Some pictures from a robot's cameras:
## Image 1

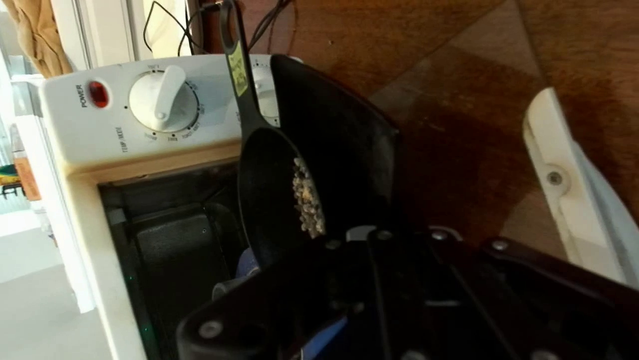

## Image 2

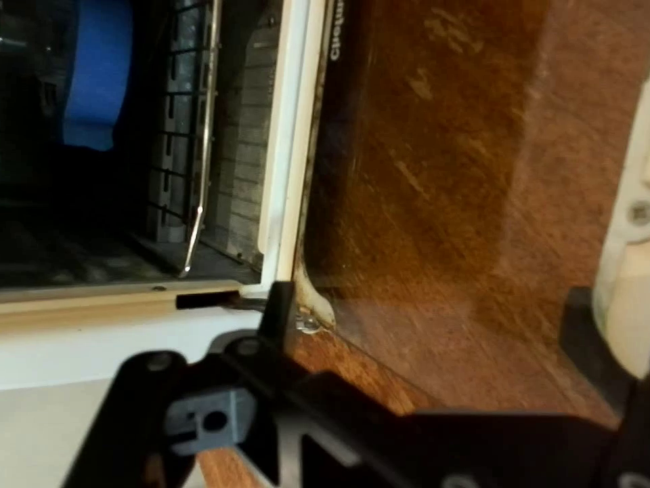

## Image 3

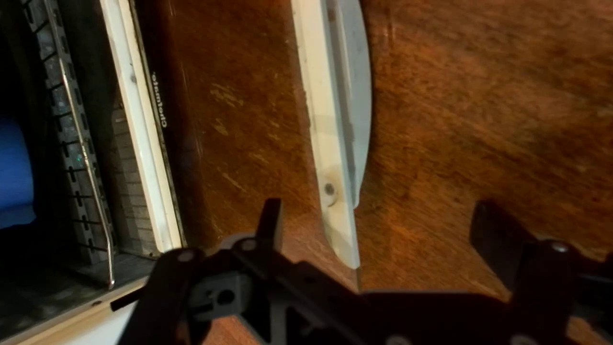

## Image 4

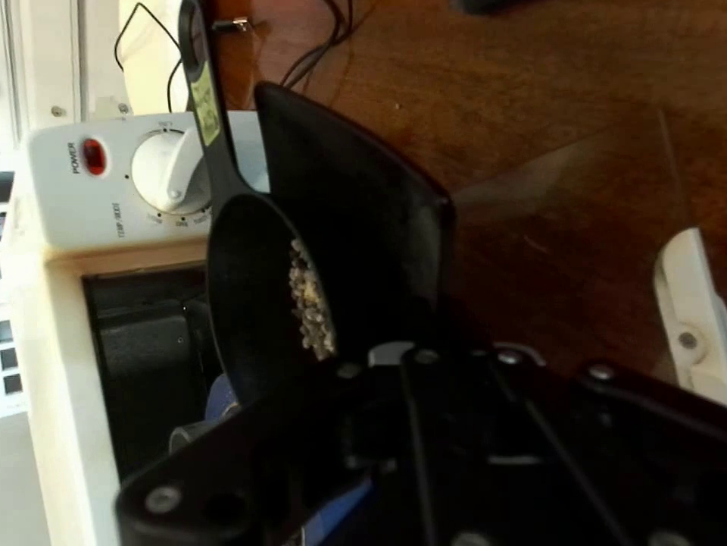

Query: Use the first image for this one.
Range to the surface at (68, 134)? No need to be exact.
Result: 0.20 metres.
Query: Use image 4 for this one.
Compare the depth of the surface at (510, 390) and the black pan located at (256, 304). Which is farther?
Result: The black pan located at (256, 304).
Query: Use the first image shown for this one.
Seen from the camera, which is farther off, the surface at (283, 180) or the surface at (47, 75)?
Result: The surface at (47, 75).
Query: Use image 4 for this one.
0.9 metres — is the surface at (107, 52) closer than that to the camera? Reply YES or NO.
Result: NO.
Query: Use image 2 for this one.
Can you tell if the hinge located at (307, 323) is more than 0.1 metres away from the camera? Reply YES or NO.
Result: YES.
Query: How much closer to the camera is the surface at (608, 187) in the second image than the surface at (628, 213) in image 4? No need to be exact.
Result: 0.08 metres.
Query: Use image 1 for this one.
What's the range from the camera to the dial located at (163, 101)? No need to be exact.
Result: 0.22 metres.
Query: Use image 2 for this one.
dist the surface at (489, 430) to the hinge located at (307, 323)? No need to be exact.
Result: 0.15 metres.
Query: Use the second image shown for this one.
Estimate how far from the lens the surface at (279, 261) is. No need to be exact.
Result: 0.25 metres.
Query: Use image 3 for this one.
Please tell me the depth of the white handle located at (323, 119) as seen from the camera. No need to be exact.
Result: 0.16 metres.
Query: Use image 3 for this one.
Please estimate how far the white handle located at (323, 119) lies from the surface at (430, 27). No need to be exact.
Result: 0.06 metres.
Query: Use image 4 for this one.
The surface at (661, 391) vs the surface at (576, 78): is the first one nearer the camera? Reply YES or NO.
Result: YES.
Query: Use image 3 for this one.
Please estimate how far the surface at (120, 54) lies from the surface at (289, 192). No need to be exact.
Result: 0.15 metres.
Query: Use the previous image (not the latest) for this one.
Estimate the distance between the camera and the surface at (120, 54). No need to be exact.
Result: 0.25 metres.
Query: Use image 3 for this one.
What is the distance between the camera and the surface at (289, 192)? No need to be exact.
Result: 0.23 metres.
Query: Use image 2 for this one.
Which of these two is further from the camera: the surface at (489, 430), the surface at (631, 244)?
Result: The surface at (631, 244).
